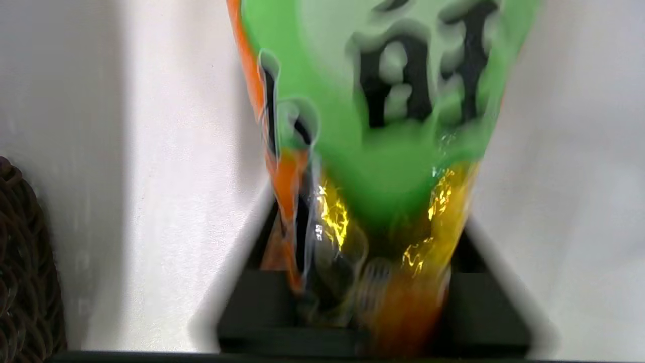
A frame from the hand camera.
the surface at 605,296 minus the surface at 576,74 depth	3 centimetres.
the surface at 128,271 observed depth	23 centimetres.
the surface at 128,271 distance from the surface at 147,145	9 centimetres.
camera depth of the surface at 167,104	21 centimetres.
distance between the surface at 576,74 and the surface at 155,105	27 centimetres.
the surface at 565,149 camera range	21 centimetres.
depth at the surface at 147,145	21 centimetres.
line length the surface at 167,104 to the surface at 605,296	34 centimetres.
